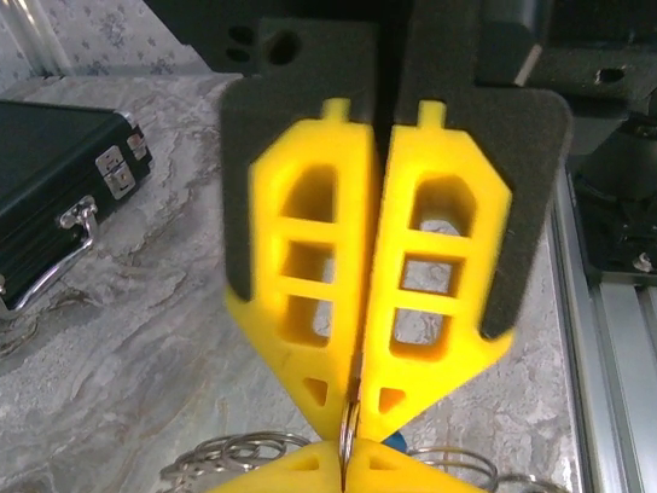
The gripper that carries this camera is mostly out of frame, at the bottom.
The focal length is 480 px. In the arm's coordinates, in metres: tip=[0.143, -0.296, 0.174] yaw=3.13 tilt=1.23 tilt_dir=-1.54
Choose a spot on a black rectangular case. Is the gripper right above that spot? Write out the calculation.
Black rectangular case: at (33, 174)
Where the gripper would land: below the picture
Offset right in the picture ≈ -0.245 m
Offset up in the picture ≈ 0.276 m
Picture right, in the arm's axes = (cos(yaw), sin(yaw)) = (cos(3.13), sin(3.13)) = (-1.000, 0.012)
Picture up, in the arm's axes = (-sin(yaw), cos(yaw)) = (-0.012, -1.000)
Move = offset right × picture right + offset up × picture up = -0.245 × (-1.000, 0.012) + 0.276 × (-0.012, -1.000) = (0.242, -0.279) m
Target = tip + move = (0.143, -0.296) + (0.242, -0.279) = (0.385, -0.575) m
Length of the move = √(0.242² + (-0.279)²) = 0.369 m
Lined up (within 0.02 m)? 0.369 ≥ 0.02, so no
